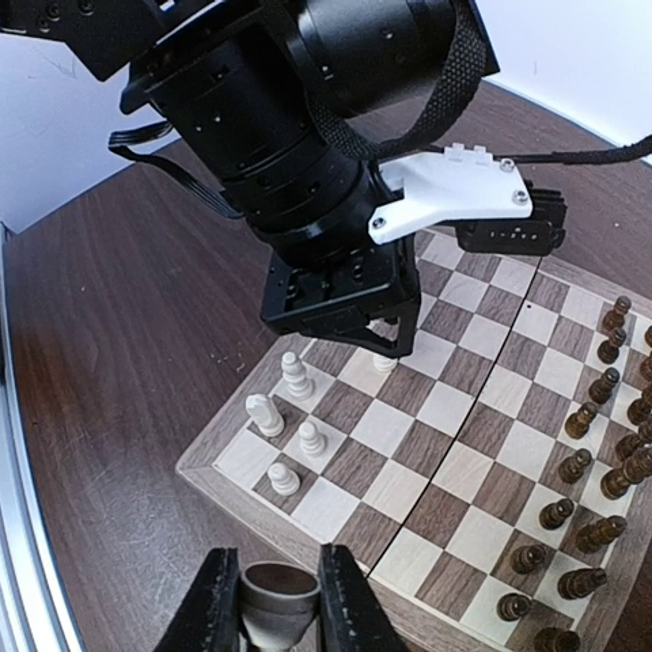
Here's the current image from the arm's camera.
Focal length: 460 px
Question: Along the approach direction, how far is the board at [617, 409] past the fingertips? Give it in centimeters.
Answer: The approach depth from the fingertips to the board at [617, 409] is about 13 centimetres.

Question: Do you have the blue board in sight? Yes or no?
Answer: No

